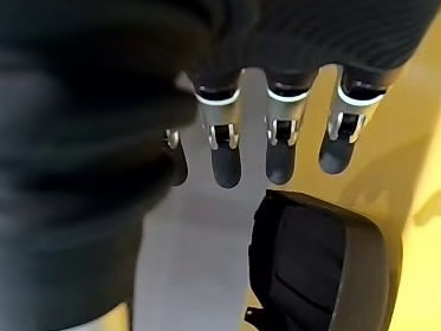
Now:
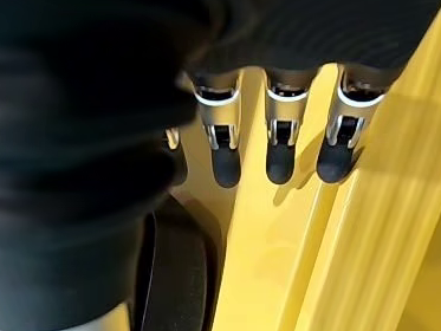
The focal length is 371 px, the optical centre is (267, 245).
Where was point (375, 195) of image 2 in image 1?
out of view
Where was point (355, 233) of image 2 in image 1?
out of view
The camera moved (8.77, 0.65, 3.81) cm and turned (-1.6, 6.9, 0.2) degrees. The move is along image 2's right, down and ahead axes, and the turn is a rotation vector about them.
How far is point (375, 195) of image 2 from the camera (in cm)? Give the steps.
Same point in image 1: out of view, so can't triangulate
Depth ≈ 12.7 cm
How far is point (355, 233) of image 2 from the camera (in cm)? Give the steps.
Same point in image 1: out of view, so can't triangulate
Depth ≈ 12.9 cm
